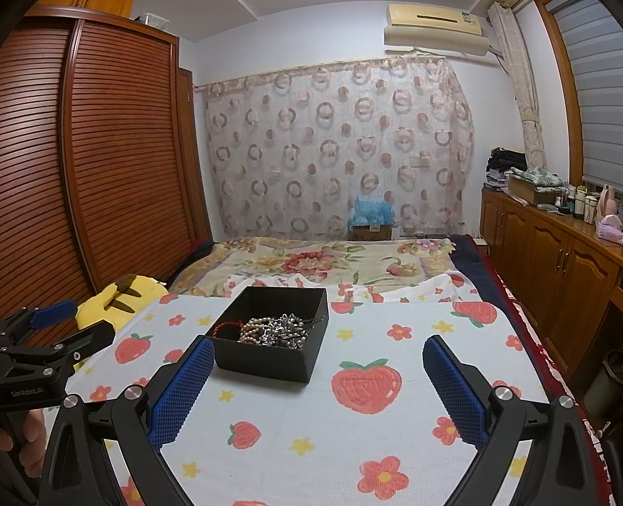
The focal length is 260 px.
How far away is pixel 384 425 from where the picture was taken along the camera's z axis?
0.204 m

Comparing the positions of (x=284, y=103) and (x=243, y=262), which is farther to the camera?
(x=284, y=103)

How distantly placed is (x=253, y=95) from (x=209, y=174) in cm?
84.3

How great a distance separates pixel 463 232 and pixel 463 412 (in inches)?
89.37

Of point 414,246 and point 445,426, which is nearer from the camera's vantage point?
point 445,426

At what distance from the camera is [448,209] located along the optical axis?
75.32 inches

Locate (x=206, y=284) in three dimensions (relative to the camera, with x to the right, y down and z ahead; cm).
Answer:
(-46.1, 13.3, 106.3)

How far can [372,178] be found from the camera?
2.024m

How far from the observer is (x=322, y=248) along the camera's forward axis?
143.4cm

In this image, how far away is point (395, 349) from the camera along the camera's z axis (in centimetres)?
30.2

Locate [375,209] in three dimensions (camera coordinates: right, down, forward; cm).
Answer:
(52.0, -35.8, 203.9)

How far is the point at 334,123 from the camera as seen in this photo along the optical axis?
190.4 centimetres

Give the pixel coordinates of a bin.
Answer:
(609, 386)

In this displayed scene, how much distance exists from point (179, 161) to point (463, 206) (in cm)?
213.2

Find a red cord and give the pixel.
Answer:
(228, 327)

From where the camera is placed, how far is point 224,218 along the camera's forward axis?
2.399 meters

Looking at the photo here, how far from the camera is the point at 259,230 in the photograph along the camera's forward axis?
2.370 metres

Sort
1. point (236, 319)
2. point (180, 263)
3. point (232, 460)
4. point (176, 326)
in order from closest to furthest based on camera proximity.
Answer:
point (232, 460) → point (236, 319) → point (176, 326) → point (180, 263)

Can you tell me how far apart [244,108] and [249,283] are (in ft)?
5.664
